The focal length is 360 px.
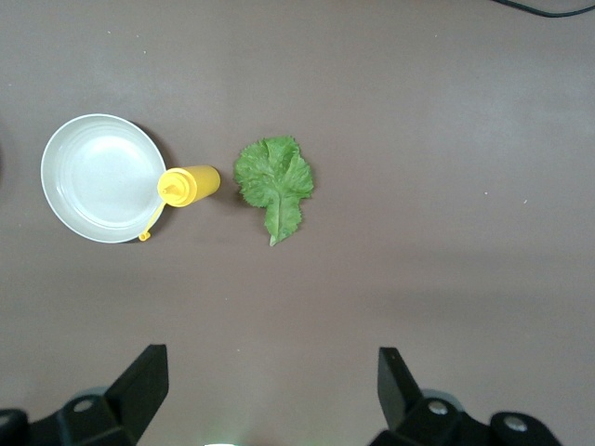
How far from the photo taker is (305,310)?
2.000ft

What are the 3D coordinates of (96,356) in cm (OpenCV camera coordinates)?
(-36.4, 23.6, 63.7)

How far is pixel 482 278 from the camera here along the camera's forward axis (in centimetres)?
59.1

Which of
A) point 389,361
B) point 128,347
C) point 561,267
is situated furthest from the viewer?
point 128,347

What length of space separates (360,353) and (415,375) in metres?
0.106

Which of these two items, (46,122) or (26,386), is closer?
(46,122)

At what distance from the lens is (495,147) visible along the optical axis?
551 millimetres

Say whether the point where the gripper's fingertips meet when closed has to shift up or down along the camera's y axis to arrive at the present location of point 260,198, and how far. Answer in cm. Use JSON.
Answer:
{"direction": "up", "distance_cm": 10.0}

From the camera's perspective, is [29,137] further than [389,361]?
Yes

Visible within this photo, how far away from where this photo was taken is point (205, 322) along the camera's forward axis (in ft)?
2.032

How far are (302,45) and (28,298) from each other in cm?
62.4

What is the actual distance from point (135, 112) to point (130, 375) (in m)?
0.525

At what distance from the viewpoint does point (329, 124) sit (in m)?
0.551

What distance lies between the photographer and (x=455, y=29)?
1.707 ft

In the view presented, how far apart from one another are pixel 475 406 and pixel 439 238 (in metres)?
0.321

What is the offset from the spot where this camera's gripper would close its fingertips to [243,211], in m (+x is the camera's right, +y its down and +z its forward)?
(-0.081, -0.081, 0.417)

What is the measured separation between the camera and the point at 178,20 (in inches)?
20.76

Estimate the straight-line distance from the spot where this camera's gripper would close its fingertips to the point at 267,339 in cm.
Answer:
48.1

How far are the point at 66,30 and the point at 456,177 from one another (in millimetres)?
635

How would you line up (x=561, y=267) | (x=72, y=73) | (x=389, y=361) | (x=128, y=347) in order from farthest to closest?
(x=128, y=347) → (x=561, y=267) → (x=72, y=73) → (x=389, y=361)

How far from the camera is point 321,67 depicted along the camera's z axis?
21.07 inches

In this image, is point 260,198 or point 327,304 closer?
point 260,198

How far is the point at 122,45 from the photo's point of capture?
536mm

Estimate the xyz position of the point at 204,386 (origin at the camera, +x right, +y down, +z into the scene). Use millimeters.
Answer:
(-172, 291, 643)

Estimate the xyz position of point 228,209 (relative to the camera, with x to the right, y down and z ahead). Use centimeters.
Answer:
(-11.5, -2.4, 58.1)

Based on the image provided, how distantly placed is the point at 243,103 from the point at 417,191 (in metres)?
0.304

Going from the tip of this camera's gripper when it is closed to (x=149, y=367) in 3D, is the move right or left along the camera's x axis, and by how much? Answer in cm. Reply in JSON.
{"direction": "left", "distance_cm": 4.5}
